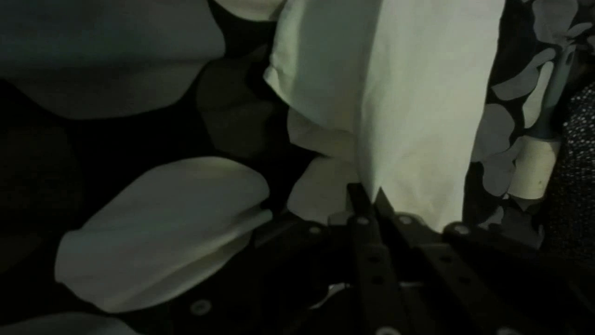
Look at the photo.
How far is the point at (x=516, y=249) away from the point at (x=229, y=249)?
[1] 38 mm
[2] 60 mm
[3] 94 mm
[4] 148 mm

[4]

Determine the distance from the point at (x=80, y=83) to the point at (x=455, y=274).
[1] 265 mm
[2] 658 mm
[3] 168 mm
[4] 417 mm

[3]

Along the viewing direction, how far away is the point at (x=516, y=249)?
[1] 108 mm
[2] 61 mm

[1]

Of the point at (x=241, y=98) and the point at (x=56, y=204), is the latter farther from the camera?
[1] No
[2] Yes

[1]

